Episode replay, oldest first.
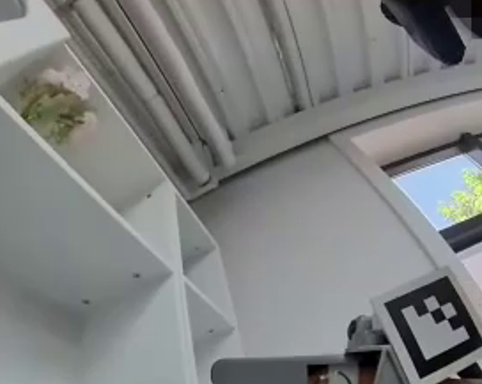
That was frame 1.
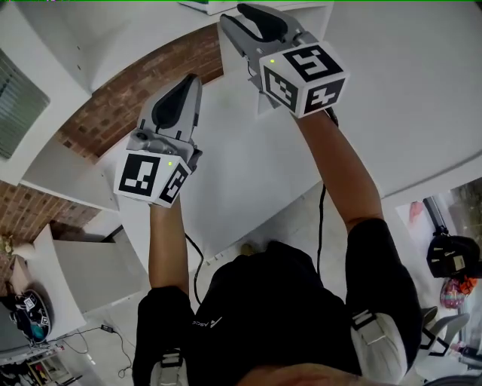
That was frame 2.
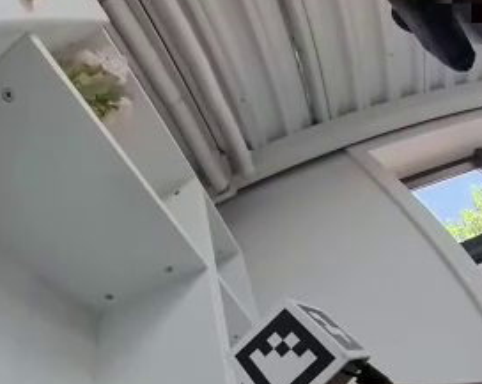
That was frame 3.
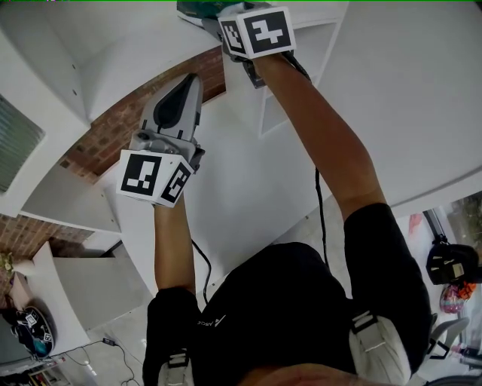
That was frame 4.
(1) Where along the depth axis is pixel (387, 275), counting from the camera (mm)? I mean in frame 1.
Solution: 983 mm
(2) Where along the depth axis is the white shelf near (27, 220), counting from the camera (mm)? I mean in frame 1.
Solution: 331 mm
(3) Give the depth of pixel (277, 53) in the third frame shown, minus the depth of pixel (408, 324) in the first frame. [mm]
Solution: 1537 mm
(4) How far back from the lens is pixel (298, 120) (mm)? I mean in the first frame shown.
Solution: 1855 mm
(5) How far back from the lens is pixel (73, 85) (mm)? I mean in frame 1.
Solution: 471 mm
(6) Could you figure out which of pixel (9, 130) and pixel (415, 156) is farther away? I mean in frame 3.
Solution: Pixel (415, 156)
